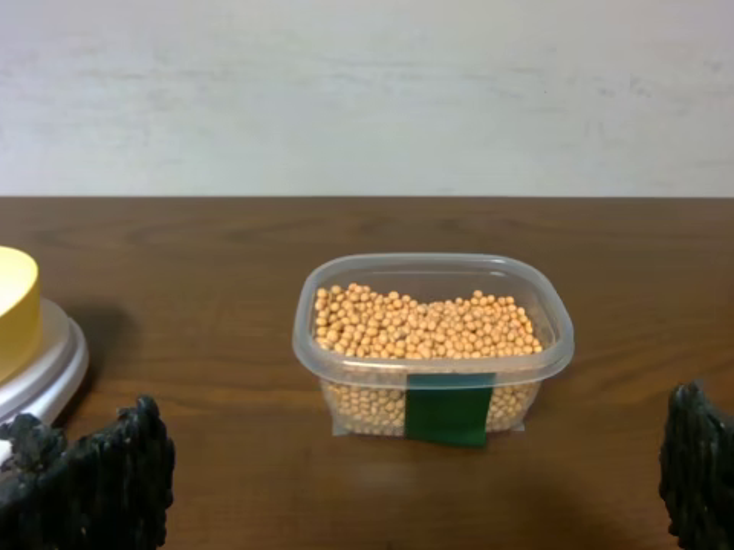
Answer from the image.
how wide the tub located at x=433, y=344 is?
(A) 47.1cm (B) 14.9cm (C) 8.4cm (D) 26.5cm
(B)

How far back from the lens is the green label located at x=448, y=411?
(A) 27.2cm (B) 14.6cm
(A)

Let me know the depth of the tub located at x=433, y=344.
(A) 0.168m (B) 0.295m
(B)

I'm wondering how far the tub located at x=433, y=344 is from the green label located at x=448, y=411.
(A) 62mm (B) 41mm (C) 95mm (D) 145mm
(B)

